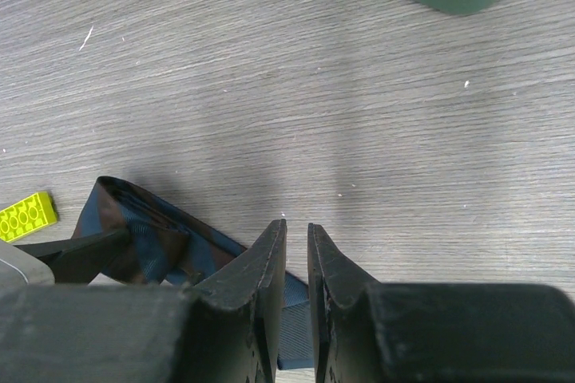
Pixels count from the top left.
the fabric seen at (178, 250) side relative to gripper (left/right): Left
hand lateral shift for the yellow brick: 260 millimeters to the left
